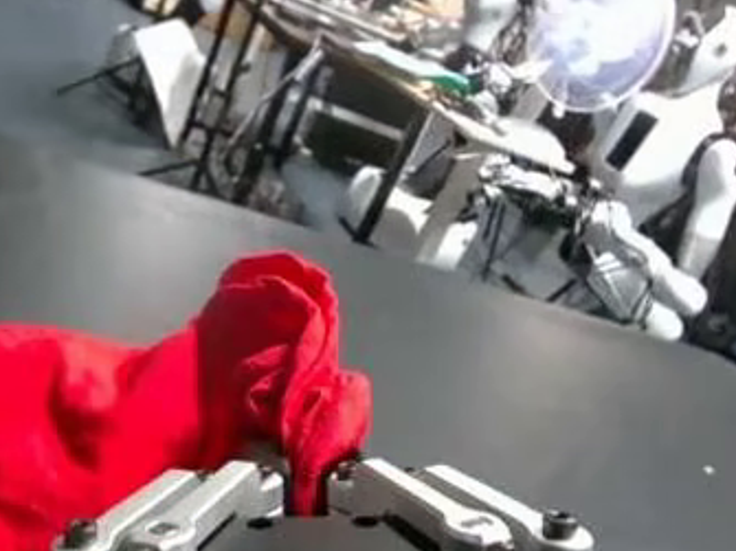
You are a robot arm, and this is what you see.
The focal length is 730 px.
Does the camera see the surface at (337,143) at a greater distance than the surface at (271,20)? Return a boolean.
=> True
please estimate depth for the surface at (236,233)
A rough figure will do.
=> About 57 centimeters.
Farther one, the surface at (183,352) or the surface at (117,130)?
=> The surface at (117,130).
Looking at this photo, what's the depth of the surface at (699,229)? A rough figure will do.
=> About 190 centimeters.
The surface at (348,99): more than 300 centimeters from the lens or not? Return a boolean.
=> True
